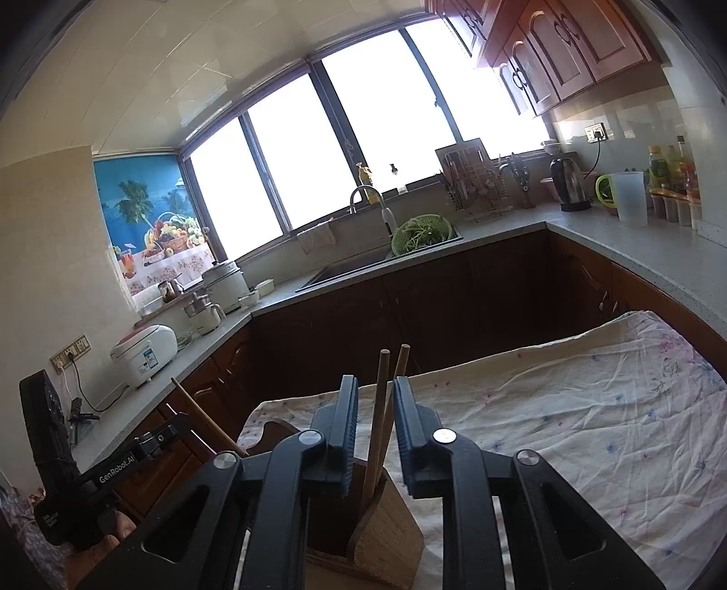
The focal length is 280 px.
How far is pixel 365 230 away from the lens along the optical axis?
160.4cm

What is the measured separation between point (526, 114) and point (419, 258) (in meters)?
1.078

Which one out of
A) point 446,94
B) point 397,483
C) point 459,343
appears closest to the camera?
point 397,483

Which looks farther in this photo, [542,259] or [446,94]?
[446,94]

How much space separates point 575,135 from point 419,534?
6.063ft

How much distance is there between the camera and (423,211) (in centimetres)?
149.6

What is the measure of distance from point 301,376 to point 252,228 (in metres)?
1.247

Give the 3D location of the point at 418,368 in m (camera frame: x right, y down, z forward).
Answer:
(0.230, 0.268, 1.291)

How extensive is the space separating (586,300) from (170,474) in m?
1.552

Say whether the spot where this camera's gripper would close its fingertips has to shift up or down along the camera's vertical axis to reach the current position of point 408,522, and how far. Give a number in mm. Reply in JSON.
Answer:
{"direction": "down", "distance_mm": 130}

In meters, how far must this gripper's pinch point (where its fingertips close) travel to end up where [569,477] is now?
0.252

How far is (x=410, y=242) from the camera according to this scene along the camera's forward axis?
1.301 meters

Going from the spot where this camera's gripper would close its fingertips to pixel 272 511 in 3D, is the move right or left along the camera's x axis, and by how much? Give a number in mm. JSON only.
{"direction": "left", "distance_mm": 23}

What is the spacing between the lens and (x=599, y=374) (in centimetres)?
28.3

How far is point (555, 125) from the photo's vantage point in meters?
1.180

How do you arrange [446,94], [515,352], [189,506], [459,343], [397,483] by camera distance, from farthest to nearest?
[446,94]
[459,343]
[515,352]
[397,483]
[189,506]

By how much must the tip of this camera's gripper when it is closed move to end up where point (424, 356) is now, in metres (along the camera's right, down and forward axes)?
(0.249, 0.168, 1.128)

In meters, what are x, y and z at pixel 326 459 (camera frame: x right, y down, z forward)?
(-0.013, 0.043, 0.073)

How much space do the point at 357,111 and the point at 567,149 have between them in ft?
4.493

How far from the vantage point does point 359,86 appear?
4.609 ft

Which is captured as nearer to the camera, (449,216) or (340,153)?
(449,216)

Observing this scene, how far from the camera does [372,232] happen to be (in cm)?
159.8

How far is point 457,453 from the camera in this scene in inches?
2.70

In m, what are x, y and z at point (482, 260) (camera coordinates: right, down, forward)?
(0.439, -0.199, 1.017)

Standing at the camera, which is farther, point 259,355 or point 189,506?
point 259,355

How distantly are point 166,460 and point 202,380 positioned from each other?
1.249 feet

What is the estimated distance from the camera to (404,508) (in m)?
0.171
